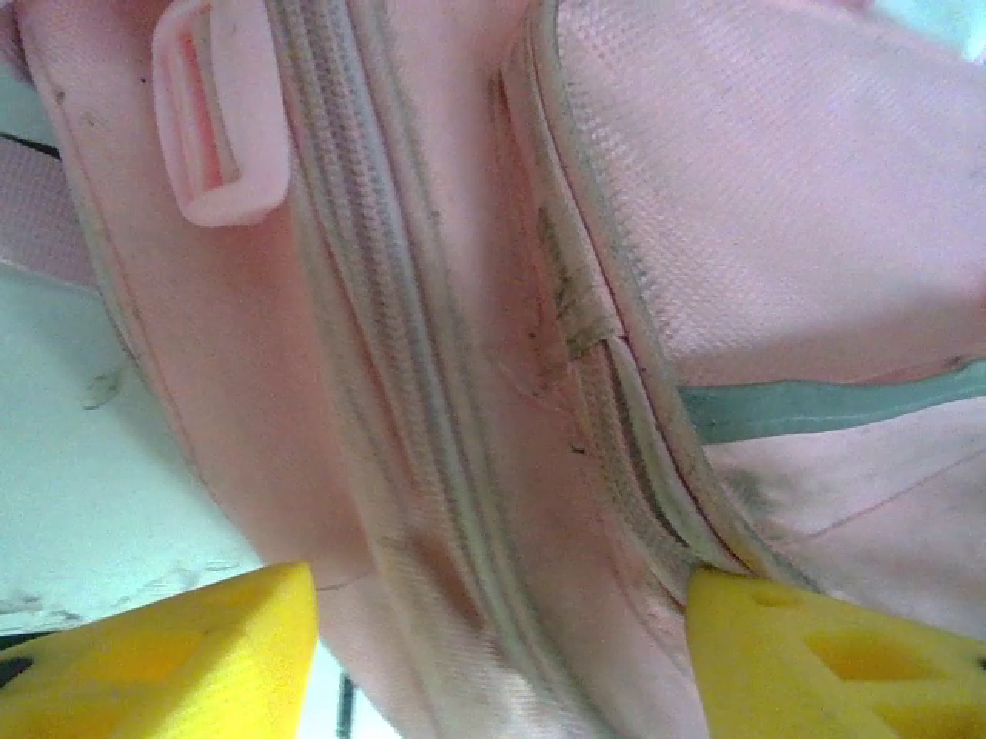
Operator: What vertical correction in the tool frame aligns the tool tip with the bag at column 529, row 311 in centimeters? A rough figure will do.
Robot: up by 4 centimeters
